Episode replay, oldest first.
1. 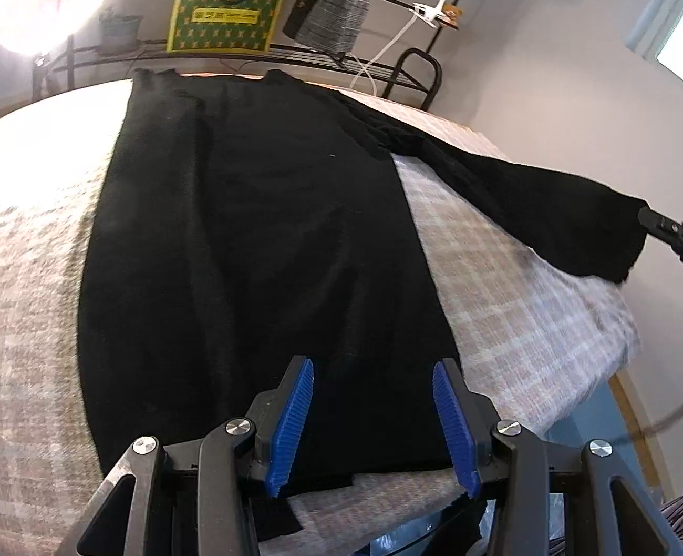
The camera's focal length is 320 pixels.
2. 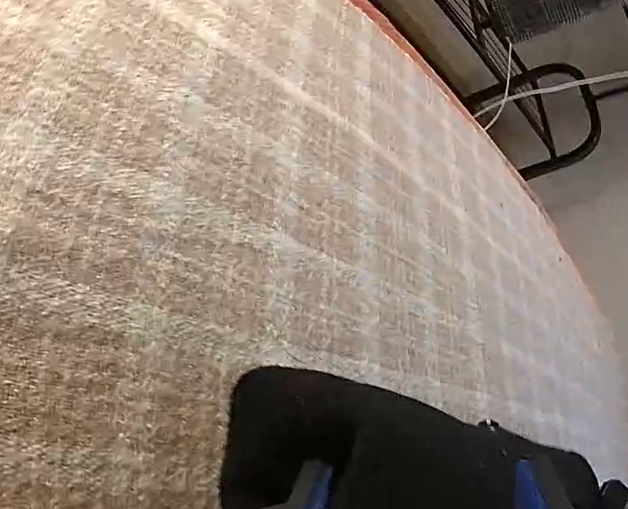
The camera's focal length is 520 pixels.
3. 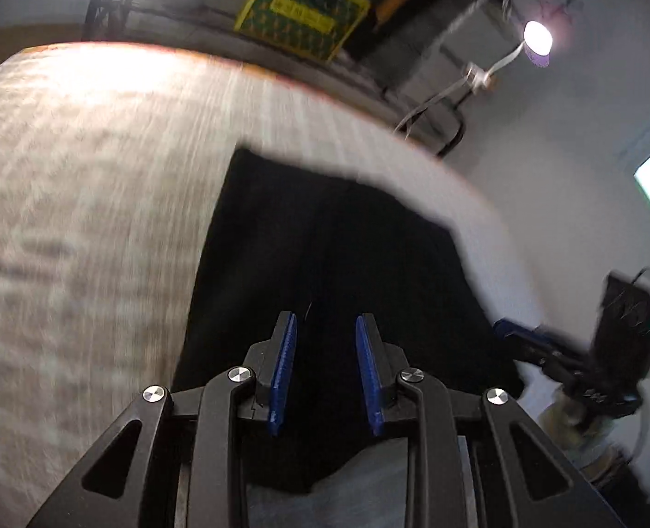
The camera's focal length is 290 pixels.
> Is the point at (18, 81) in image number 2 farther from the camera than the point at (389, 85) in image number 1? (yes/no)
No
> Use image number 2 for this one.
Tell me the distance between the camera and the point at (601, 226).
About 1310 mm
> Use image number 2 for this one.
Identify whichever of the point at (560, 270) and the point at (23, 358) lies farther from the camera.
The point at (560, 270)
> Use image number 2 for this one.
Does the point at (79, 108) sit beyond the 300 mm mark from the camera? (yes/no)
No
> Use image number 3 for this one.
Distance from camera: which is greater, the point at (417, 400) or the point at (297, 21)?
The point at (297, 21)
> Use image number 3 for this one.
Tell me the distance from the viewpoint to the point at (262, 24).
About 576 mm
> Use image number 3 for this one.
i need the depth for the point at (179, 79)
About 241 mm
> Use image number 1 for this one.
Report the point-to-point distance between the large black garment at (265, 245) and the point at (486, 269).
About 243 mm
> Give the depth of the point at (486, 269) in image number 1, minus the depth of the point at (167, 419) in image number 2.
216 mm
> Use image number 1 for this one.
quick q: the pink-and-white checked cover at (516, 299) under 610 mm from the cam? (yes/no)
Yes
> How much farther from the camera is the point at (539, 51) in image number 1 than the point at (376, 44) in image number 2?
622 mm
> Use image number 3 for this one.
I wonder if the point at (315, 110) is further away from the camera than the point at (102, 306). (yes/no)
Yes
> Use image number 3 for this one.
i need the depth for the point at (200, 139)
About 214 mm
